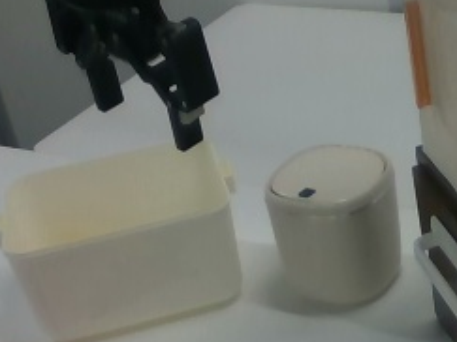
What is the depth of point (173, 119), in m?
0.813
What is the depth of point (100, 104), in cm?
87.6
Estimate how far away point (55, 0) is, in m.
0.828
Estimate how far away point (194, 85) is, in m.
0.800
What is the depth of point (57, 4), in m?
0.829
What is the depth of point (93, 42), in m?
0.815
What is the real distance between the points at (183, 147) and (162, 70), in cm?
6.1
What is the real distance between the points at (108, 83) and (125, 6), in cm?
12.4
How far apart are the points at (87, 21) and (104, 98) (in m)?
0.089
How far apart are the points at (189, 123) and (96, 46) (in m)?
0.095
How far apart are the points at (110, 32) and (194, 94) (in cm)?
7.2
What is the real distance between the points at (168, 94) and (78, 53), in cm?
10.1
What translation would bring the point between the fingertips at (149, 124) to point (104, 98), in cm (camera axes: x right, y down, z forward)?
-3.7, -2.2, 1.3
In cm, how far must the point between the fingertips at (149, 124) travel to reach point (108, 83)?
4.8
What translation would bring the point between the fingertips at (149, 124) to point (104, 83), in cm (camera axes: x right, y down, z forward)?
-3.6, -3.3, 0.8
